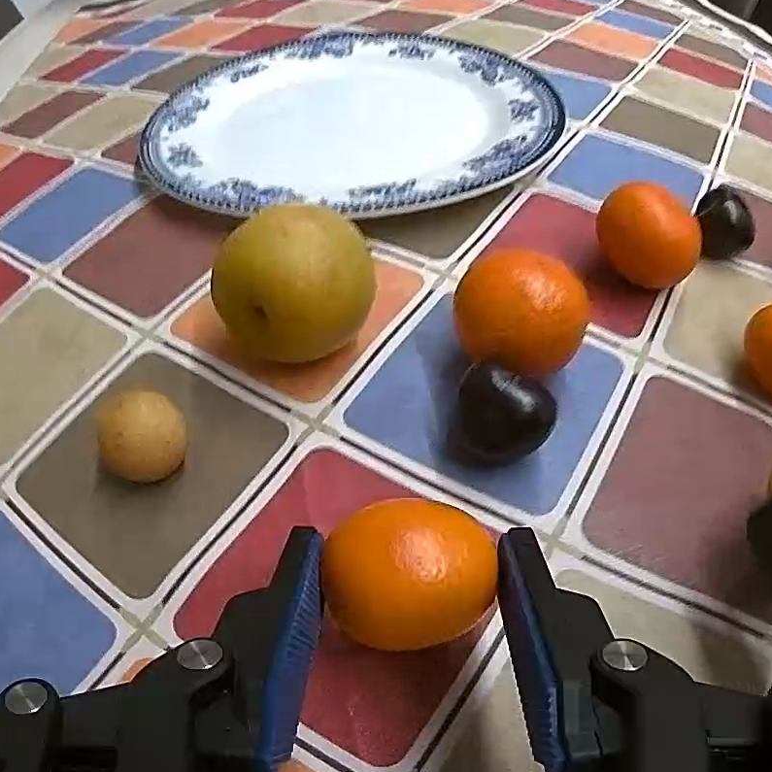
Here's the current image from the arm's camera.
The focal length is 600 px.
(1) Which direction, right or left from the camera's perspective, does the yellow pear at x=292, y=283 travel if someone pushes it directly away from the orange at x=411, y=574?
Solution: left
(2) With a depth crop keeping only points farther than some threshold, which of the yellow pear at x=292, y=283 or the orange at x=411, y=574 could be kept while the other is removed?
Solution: the yellow pear
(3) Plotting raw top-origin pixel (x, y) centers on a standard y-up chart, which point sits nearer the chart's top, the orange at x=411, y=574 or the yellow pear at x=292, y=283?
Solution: the orange
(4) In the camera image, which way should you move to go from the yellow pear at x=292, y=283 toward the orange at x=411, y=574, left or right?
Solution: right
